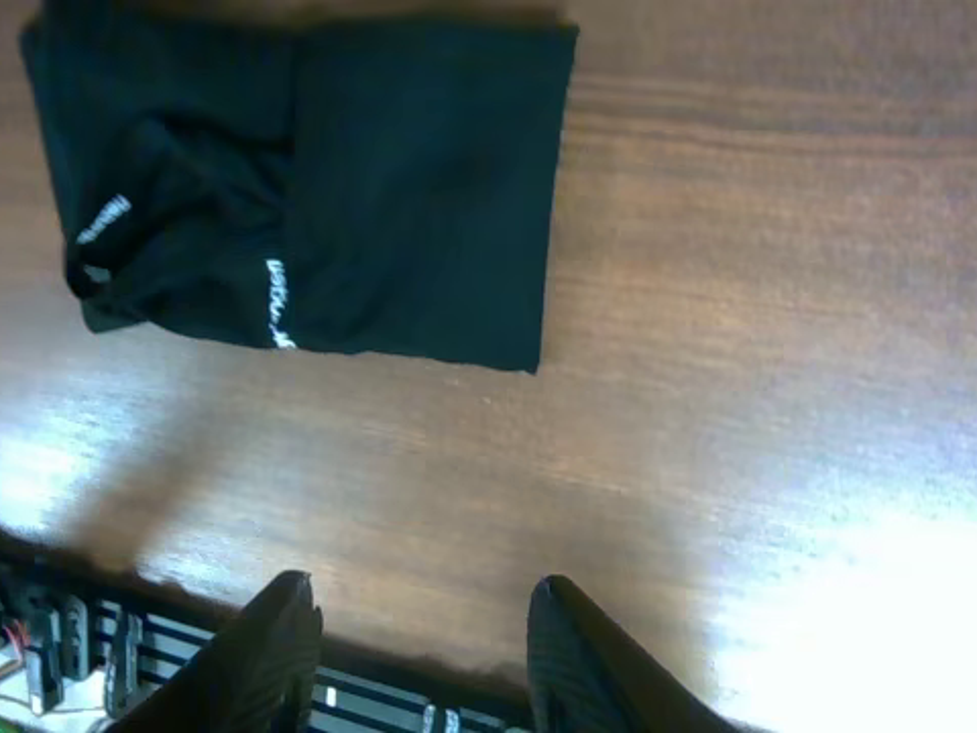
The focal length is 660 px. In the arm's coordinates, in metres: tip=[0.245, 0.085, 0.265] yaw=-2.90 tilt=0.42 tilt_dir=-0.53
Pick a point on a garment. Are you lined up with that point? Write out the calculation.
Garment: at (306, 172)
Spot straight below the gripper: (580, 363)
Error right in the image ≈ -0.138 m
Error up in the image ≈ 0.100 m
Image right, in the arm's axes = (cos(yaw), sin(yaw)) = (cos(-2.90), sin(-2.90)) = (-0.971, -0.239)
Image up, in the arm's axes = (-sin(yaw), cos(yaw)) = (0.239, -0.971)
Move = error right × image right + error up × image up = -0.138 × (-0.971, -0.239) + 0.100 × (0.239, -0.971) = (0.158, -0.064) m
Target = tip + move = (0.245, 0.085) + (0.158, -0.064) = (0.403, 0.021) m
Length of the move = √(0.158² + (-0.064)²) = 0.170 m
Lined up (within 0.02 m)? 0.170 ≥ 0.02, so no
